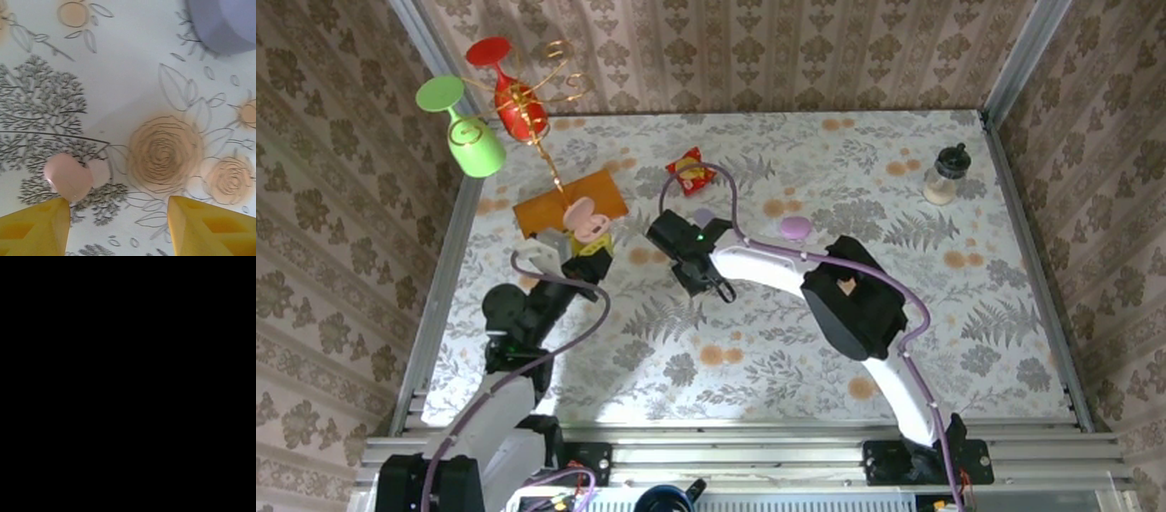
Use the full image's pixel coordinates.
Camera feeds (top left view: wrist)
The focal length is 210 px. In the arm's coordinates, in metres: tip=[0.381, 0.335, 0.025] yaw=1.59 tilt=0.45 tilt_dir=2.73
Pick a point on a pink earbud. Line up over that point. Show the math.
Pink earbud: pixel (70, 178)
Spot straight below the gripper: (115, 200)
Offset right in the picture: about -0.022 m
Offset up in the picture: about 0.014 m
Picture right, in the arm's axes = (cos(yaw), sin(yaw)) = (cos(1.59), sin(1.59)) = (-0.019, 1.000)
Picture up, in the arm's axes = (-sin(yaw), cos(yaw)) = (-1.000, -0.019)
Move = offset right * picture right + offset up * picture up = -0.022 * (-0.019, 1.000) + 0.014 * (-1.000, -0.019) = (-0.014, -0.022) m
Target = tip + move = (0.381, 0.335) + (-0.014, -0.022) = (0.367, 0.313) m
Length of the move = sqrt((-0.014)^2 + (-0.022)^2) = 0.026 m
Lined up to begin with (within 0.02 m)? 0.026 >= 0.02, so no
